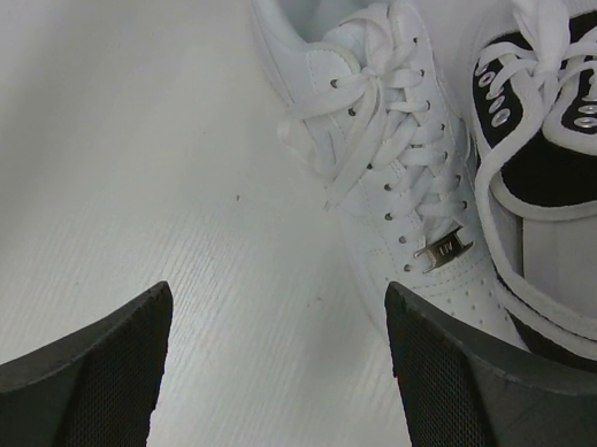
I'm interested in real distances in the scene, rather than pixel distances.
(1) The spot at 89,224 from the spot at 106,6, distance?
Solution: 161mm.
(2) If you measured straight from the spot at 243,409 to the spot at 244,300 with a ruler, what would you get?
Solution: 66mm.
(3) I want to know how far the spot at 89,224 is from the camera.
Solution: 293mm.
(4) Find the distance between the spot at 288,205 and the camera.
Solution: 290mm.
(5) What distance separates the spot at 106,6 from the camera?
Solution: 321mm.
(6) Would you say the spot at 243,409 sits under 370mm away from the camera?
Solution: Yep.
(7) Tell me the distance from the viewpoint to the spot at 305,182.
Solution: 292mm.
